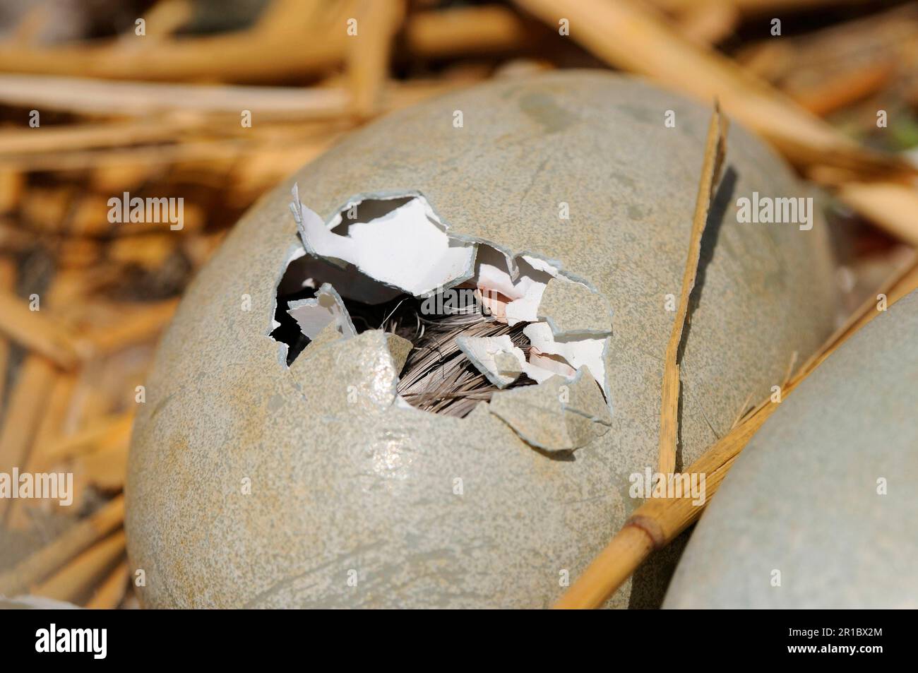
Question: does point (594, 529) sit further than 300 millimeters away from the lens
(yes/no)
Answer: no

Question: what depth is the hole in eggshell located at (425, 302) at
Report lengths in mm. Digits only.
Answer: 171

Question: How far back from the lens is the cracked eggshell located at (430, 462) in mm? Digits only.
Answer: 154

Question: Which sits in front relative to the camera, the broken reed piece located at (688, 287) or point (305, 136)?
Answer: broken reed piece located at (688, 287)

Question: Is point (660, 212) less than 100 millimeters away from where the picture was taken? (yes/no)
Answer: no

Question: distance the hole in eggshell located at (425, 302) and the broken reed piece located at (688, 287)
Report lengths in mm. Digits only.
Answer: 34

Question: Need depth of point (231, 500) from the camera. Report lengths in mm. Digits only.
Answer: 158

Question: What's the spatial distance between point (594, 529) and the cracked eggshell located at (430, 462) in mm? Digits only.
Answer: 22

